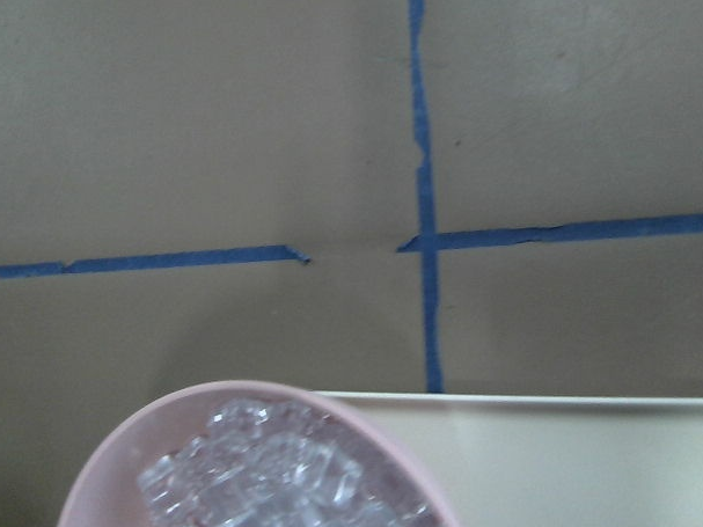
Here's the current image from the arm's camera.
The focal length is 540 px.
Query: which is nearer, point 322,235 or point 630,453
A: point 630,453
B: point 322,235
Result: A
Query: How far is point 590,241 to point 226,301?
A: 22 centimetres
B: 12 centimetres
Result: A
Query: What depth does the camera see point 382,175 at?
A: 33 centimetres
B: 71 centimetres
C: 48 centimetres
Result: A
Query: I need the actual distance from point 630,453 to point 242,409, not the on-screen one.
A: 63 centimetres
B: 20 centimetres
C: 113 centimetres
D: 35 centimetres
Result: B
